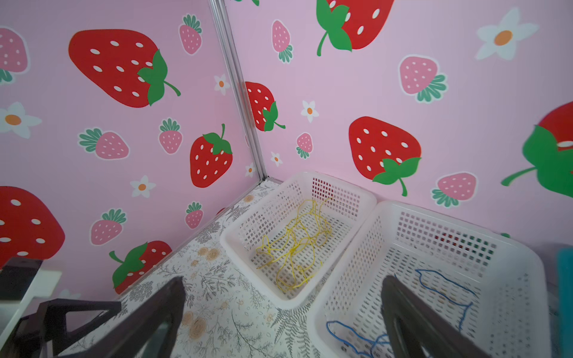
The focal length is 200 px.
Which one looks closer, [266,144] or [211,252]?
[211,252]

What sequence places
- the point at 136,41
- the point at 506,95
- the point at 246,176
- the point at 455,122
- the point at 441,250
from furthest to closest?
1. the point at 246,176
2. the point at 136,41
3. the point at 441,250
4. the point at 455,122
5. the point at 506,95

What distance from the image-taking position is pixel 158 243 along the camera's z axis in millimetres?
647

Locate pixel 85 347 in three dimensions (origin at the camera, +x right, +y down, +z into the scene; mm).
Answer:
(-451, 370, 457)

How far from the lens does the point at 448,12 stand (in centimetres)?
32.9

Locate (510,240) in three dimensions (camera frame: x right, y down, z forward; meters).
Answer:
(0.418, 0.115, 0.368)

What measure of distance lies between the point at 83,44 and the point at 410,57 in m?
0.682

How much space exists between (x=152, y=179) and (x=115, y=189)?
0.088 meters

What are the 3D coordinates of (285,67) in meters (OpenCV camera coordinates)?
(0.008, -0.290, 0.582)

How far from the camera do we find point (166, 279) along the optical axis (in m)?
0.559

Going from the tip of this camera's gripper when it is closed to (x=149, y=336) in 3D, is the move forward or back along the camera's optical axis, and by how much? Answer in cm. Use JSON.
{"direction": "back", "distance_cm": 2.3}

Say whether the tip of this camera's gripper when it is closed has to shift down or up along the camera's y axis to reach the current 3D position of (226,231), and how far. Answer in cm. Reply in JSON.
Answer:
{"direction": "down", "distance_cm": 8.8}

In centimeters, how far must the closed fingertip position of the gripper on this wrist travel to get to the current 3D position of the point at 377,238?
45.9

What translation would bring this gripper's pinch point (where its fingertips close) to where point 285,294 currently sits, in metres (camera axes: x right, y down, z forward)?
(0.006, 0.210, 0.368)

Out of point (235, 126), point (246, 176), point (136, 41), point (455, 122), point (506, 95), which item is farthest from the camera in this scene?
point (246, 176)

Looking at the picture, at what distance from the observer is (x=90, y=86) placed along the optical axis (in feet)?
1.487

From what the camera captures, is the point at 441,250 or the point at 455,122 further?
the point at 441,250

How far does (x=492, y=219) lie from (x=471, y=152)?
149mm

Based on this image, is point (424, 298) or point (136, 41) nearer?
point (424, 298)

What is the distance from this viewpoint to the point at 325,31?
0.467 m

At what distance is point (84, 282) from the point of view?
52.6cm

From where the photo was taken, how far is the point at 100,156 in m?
0.494

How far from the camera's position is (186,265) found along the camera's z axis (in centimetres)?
58.5

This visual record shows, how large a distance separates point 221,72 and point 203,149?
0.822 ft

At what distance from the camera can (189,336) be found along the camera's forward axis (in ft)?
1.431

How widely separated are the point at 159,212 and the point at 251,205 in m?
0.294

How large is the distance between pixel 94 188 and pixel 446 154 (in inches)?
32.37
